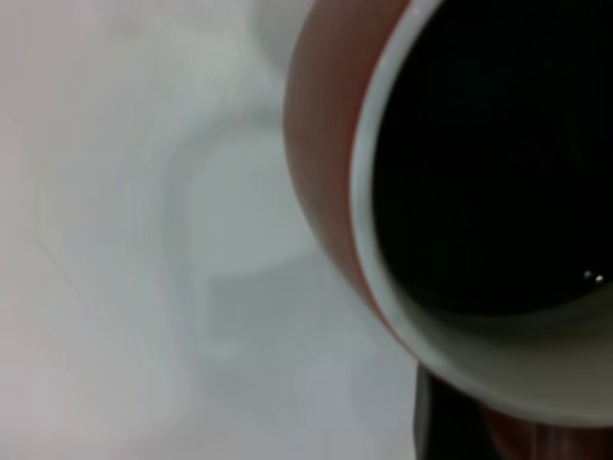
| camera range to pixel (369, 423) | 216 millimeters |
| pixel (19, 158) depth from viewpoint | 177 millimeters |
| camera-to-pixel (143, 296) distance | 193 millimeters |
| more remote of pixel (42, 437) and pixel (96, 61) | pixel (42, 437) |
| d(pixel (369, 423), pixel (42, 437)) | 116 millimeters |
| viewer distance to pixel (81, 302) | 192 millimeters |
